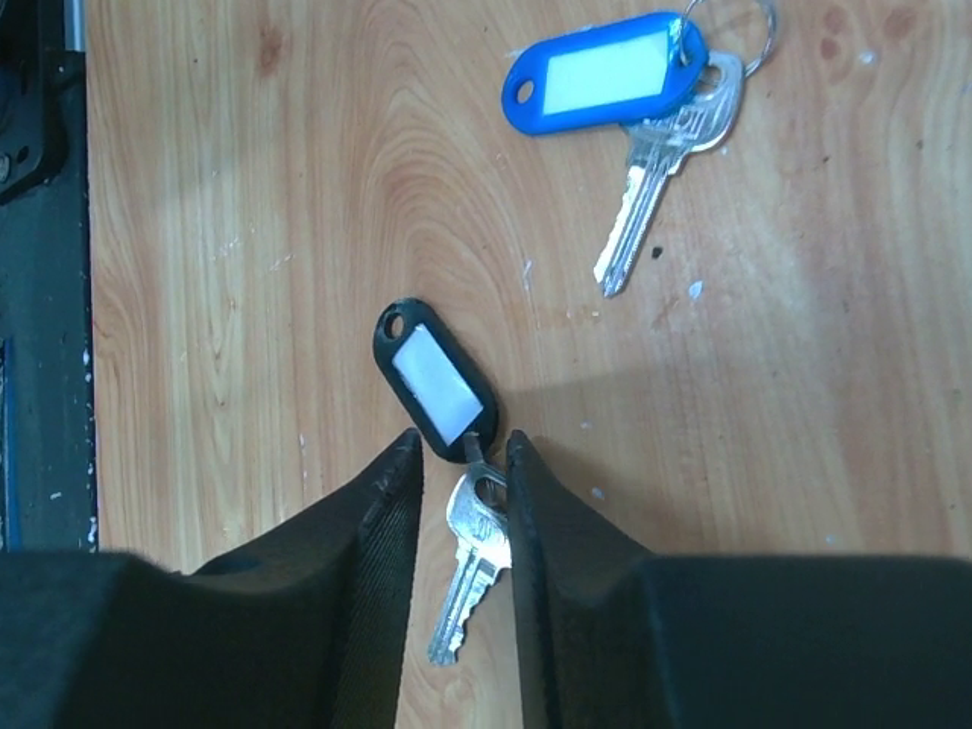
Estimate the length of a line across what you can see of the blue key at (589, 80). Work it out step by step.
Actual size ≈ 4.8 cm
Edges: (503, 101), (706, 52)
Size in the image = sqrt((706 - 503)^2 + (101 - 52)^2) = 209 px
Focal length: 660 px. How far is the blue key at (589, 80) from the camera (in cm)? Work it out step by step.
Depth = focal length * actual size / size in the image = 660 * 4.8 / 209 = 15.2 cm
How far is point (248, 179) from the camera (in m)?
0.212
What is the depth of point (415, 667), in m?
0.165
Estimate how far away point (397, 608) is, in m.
0.100
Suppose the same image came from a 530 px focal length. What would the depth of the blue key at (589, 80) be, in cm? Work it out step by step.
Depth = focal length * actual size / size in the image = 530 * 4.8 / 209 = 12.2 cm
